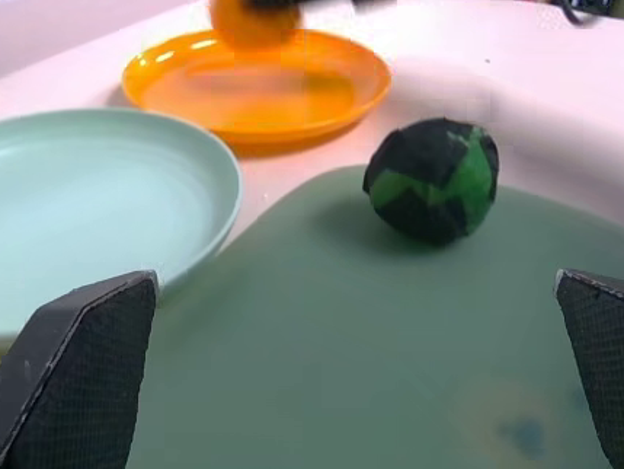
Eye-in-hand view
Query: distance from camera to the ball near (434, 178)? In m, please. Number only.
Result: 0.255
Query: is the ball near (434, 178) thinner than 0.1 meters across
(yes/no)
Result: Yes
